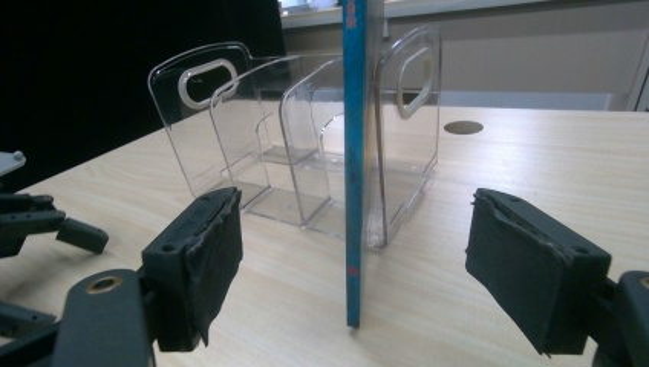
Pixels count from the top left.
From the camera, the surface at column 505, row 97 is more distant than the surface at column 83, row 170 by 95.6 cm.
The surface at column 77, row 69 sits 114.7 cm from the camera.
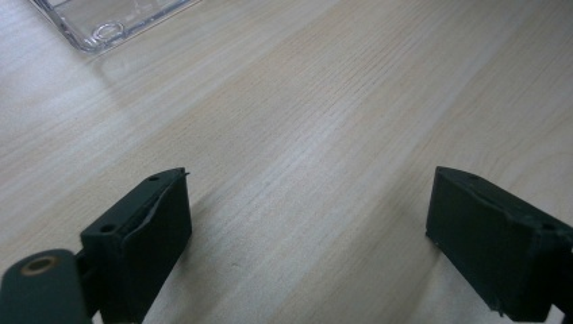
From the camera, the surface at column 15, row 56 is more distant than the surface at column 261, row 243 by 4.5 cm.
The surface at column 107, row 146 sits 12.4 cm from the camera.
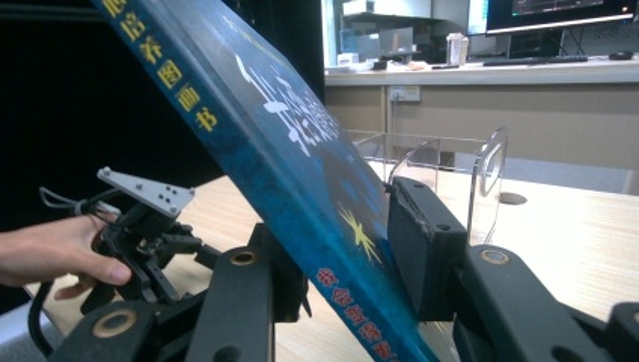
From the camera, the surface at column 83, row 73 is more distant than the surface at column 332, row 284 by 104.1 cm.
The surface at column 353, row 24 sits 403.4 cm from the camera.
